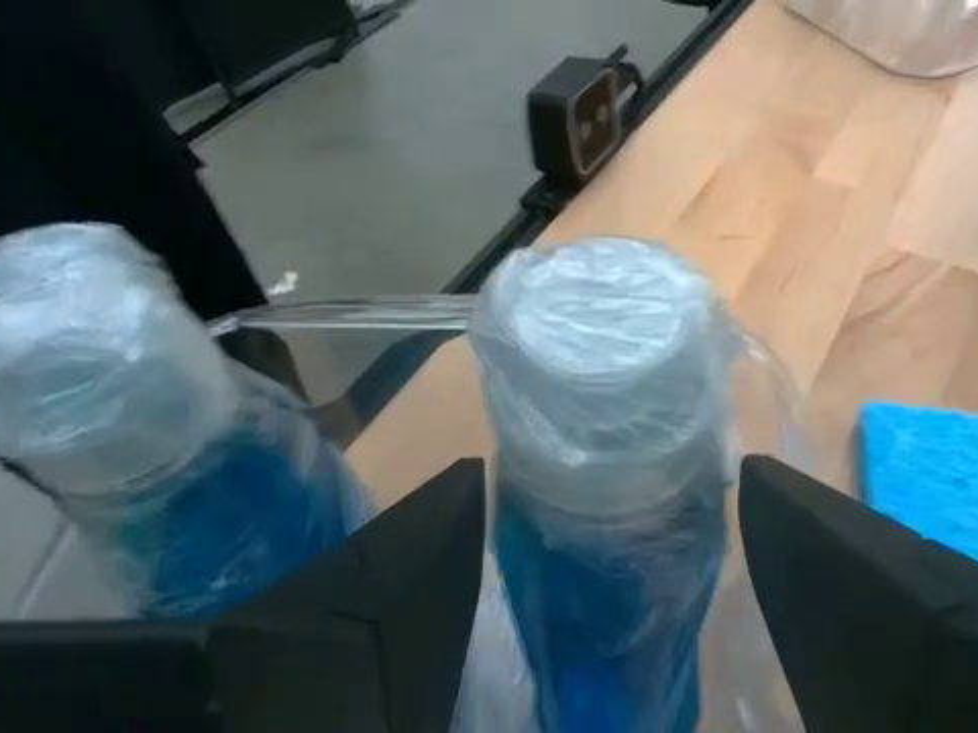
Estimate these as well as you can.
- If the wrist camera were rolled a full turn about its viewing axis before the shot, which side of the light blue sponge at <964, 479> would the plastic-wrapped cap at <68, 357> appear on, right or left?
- Left
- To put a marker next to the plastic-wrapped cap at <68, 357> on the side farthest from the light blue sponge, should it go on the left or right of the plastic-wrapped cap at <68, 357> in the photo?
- Left
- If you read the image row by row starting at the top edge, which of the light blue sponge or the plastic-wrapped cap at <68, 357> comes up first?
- The plastic-wrapped cap
